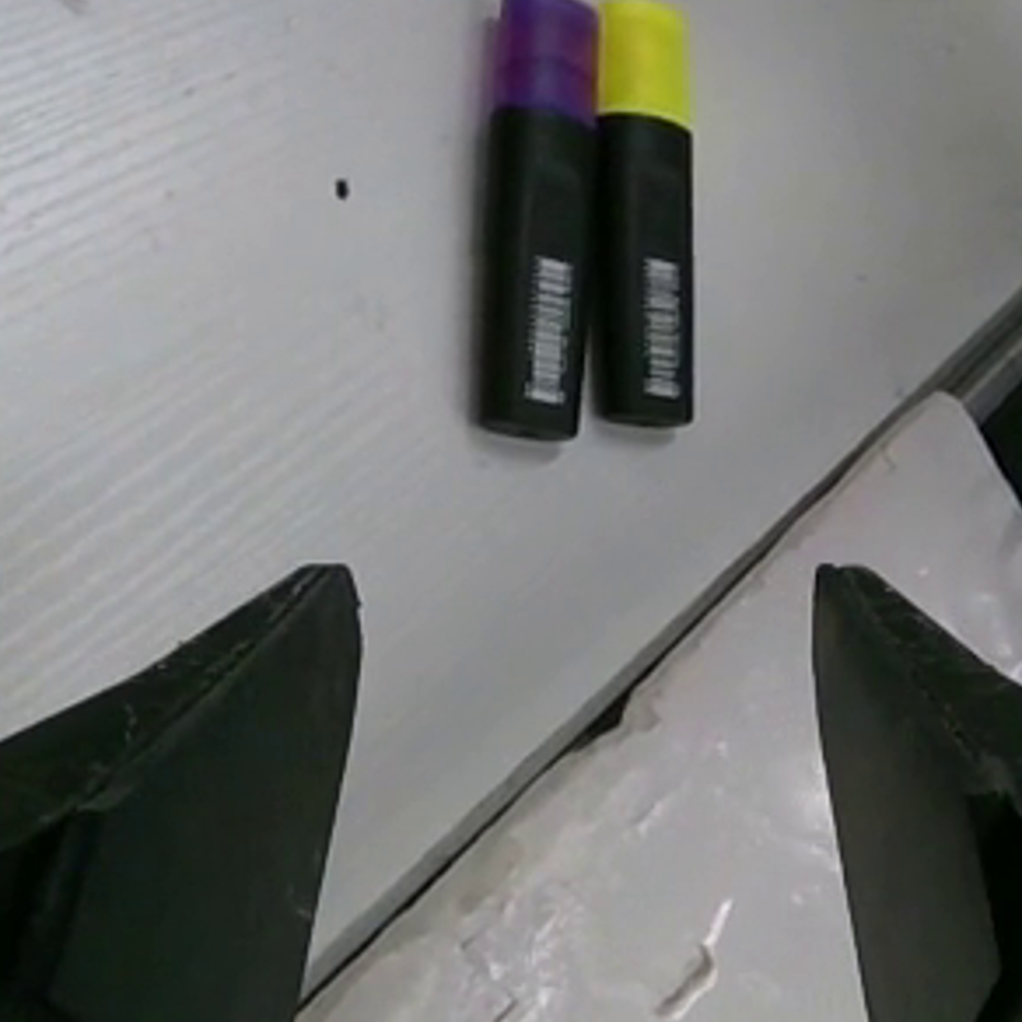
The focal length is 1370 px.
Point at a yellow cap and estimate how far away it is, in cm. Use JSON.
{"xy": [645, 36], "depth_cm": 33.1}
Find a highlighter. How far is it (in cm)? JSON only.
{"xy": [645, 302], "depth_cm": 31.9}
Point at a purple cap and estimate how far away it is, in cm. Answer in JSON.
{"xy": [544, 36], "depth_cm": 31.4}
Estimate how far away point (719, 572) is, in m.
0.333
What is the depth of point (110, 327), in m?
0.259
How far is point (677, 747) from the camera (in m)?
0.311
